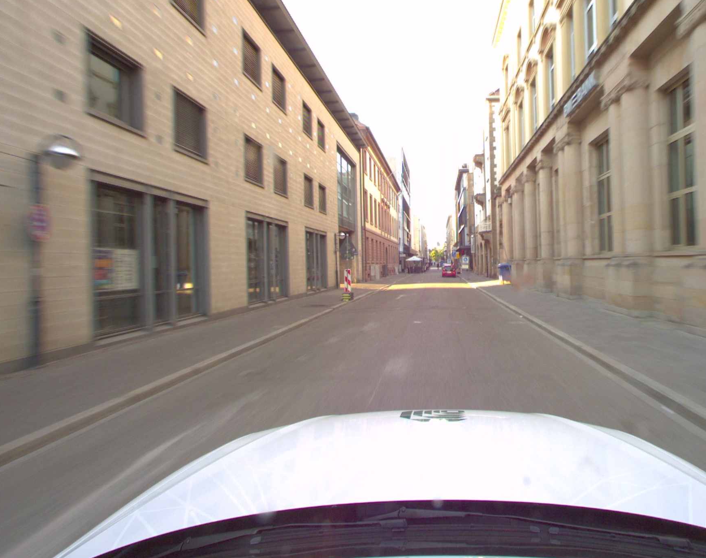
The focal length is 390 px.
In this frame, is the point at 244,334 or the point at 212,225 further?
the point at 212,225

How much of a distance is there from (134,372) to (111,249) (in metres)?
3.20

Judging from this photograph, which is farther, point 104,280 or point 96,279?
point 104,280

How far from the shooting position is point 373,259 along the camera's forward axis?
132 ft

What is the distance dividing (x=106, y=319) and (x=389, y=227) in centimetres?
4559

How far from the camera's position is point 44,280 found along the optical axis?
24.4 ft

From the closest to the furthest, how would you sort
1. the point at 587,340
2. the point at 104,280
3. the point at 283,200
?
1. the point at 587,340
2. the point at 104,280
3. the point at 283,200

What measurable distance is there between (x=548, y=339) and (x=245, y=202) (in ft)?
35.2

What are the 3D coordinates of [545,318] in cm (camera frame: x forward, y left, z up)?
(969, -511, -105)

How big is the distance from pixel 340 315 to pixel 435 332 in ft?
16.9

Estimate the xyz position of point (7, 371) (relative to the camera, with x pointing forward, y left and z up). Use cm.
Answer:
(703, 499, -133)

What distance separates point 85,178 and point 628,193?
38.2ft

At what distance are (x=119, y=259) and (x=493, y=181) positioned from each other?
1184 inches

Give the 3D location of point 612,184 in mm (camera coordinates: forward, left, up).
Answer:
(9444, -7017, 2523)

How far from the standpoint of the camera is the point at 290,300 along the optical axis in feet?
59.1

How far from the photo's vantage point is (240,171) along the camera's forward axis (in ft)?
45.3

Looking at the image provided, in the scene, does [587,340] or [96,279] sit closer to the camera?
[587,340]

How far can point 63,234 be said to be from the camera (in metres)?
7.84

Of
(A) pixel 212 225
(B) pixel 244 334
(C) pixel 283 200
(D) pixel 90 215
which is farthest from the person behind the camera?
(C) pixel 283 200

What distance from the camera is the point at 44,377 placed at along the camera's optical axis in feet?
22.4

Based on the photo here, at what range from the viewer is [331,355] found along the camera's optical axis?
7.30 meters

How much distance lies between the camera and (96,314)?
855cm

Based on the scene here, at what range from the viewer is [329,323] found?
11789 mm
